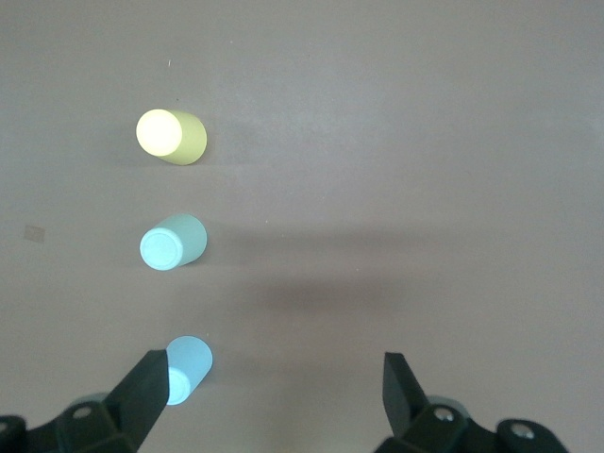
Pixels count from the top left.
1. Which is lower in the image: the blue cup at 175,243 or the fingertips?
The fingertips.
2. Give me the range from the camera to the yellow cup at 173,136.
0.445 meters.
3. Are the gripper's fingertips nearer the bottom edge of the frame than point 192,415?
No.
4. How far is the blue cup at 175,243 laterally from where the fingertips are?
0.151 meters to the left.
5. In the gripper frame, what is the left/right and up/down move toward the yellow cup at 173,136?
0.147 meters to the left, 0.138 meters up.
